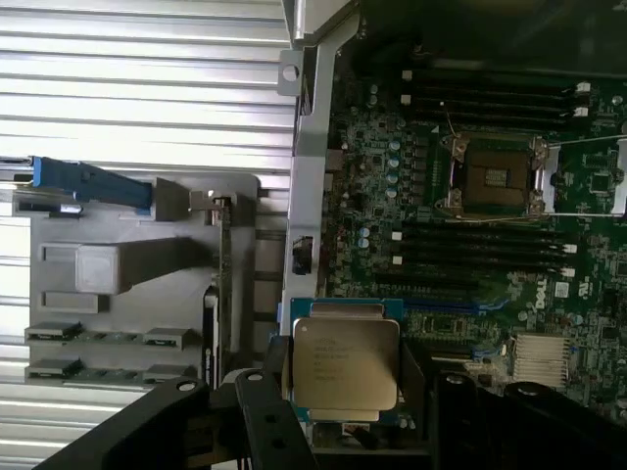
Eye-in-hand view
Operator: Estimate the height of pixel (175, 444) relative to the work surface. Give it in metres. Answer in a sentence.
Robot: Its height is 0.274 meters.
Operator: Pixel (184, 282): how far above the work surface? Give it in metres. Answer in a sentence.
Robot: Its height is 0.000 meters.
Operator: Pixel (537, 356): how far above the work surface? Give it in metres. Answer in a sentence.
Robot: Its height is 0.023 meters.
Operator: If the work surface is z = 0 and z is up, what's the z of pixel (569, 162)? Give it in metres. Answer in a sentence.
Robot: It's 0.016 meters up.
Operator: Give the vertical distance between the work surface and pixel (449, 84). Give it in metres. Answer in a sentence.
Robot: Its height is 0.021 meters.
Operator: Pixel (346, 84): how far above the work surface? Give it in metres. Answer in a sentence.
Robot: Its height is 0.018 meters.
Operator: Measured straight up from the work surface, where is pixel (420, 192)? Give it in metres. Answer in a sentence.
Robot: It's 0.022 meters up.
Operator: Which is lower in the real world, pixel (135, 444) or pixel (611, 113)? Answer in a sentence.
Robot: Pixel (611, 113) is lower.
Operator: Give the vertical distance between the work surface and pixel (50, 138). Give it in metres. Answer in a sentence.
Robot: Its height is 0.000 meters.
